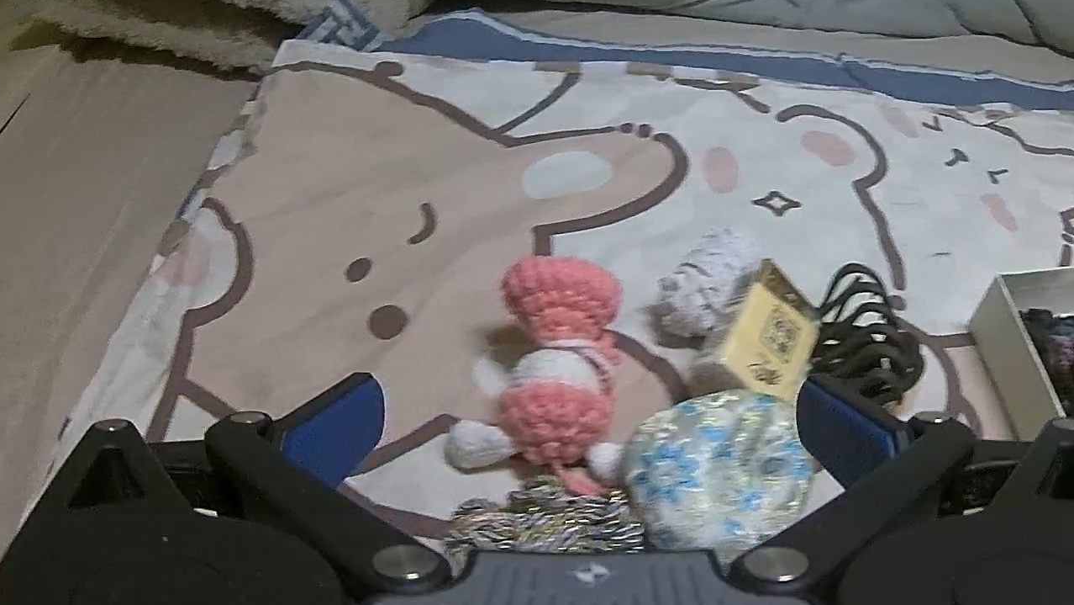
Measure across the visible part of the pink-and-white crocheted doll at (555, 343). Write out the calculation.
Real size ≈ 10.4 cm
Opposite edges: (531, 462), (573, 258)
Size in the image = √((573 − 531)² + (462 − 258)²) = 208 px
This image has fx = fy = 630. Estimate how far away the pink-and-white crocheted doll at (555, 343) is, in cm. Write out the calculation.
Distance = focal length × real size / size in the image = 630 × 10.4 / 208 = 31.5 cm
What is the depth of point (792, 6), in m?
0.69
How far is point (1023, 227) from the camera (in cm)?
45.2
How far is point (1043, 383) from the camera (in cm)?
28.8
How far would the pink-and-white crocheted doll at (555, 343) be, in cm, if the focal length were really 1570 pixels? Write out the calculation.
Distance = focal length × real size / size in the image = 1570 × 10.4 / 208 = 78.5 cm
